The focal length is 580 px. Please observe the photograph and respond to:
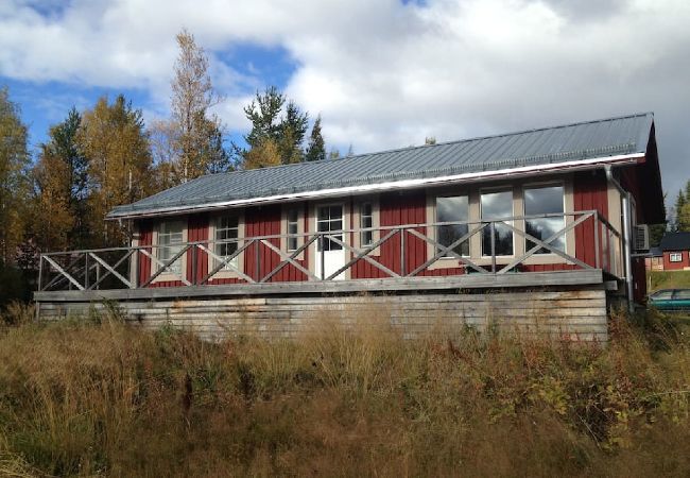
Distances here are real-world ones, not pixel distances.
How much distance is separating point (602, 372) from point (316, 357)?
11.0 feet

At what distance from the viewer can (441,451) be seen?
191 inches

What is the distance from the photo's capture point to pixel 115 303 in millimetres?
12438

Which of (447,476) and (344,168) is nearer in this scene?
(447,476)

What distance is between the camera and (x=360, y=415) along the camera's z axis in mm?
5707

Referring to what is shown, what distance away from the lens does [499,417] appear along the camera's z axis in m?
5.25

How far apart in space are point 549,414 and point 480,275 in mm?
3922

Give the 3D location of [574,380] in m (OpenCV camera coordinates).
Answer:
(2.18, 1.34, 5.47)

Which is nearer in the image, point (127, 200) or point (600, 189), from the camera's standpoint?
point (600, 189)

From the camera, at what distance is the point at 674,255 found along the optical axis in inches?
2130

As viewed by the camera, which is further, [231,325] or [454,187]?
[454,187]

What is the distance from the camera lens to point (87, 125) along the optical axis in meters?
29.2

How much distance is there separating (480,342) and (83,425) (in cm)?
477

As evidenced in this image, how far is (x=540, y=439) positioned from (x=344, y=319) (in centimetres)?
390

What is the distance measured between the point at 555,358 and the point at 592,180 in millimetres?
5844

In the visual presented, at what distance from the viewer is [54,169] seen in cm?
2791

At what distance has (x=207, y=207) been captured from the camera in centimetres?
1452

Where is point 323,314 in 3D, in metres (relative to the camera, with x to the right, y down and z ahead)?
(-0.32, 1.12, 8.50)

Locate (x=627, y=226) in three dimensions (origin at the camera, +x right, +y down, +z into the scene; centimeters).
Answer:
(514, -22, 1050)

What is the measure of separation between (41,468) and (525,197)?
30.9 ft

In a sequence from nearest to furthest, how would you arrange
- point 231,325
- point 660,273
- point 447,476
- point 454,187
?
point 447,476 → point 231,325 → point 454,187 → point 660,273

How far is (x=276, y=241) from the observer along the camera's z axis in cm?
1412

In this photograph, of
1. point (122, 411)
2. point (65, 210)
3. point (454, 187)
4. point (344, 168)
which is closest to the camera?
point (122, 411)
